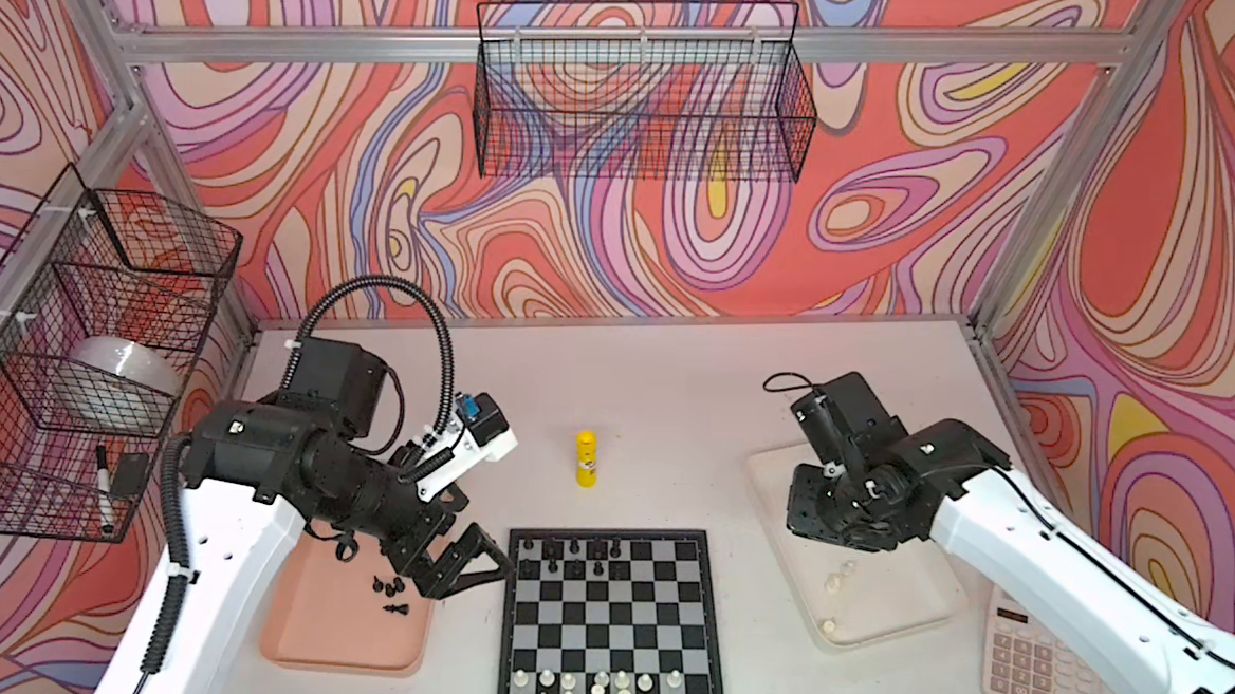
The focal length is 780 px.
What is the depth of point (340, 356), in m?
0.563
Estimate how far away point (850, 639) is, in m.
0.881
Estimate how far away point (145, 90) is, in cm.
95.3
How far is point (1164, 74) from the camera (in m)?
0.910
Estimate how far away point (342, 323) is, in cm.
127.2
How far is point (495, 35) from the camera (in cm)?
90.2
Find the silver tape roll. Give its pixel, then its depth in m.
(128, 360), 0.749 m
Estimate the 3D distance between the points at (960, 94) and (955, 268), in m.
0.306
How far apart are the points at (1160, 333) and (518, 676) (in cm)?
83.4
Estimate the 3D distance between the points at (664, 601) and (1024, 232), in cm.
78.0
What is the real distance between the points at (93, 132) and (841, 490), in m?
0.909
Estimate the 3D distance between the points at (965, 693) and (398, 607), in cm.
65.8
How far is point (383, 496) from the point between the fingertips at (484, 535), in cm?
13.7
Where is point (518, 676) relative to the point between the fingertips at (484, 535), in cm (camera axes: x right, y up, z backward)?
1.9, -18.1, -14.7
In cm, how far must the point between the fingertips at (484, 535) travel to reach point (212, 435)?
27.8
